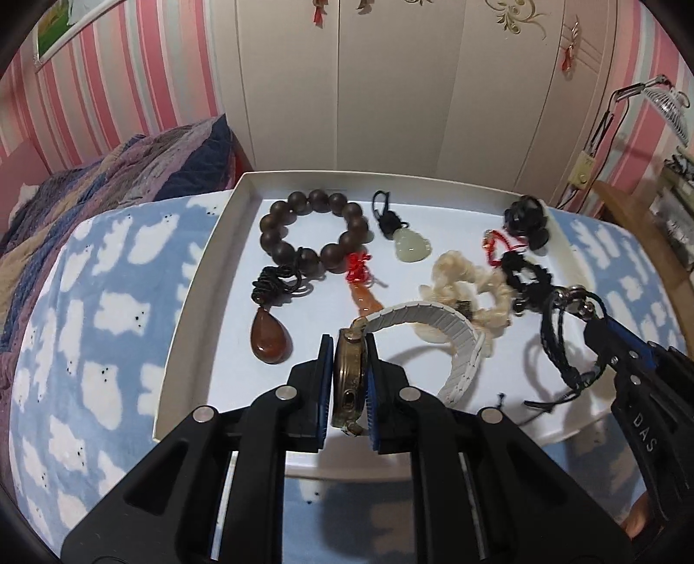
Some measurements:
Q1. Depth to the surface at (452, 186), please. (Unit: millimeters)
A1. 240

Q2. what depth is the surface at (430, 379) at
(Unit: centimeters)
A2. 16.0

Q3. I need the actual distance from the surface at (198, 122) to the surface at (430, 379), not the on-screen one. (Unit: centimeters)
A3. 144.4

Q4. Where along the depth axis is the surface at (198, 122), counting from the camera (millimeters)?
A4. 1029

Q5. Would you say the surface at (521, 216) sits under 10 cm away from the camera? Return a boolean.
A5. false

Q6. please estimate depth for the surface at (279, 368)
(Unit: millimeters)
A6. 161

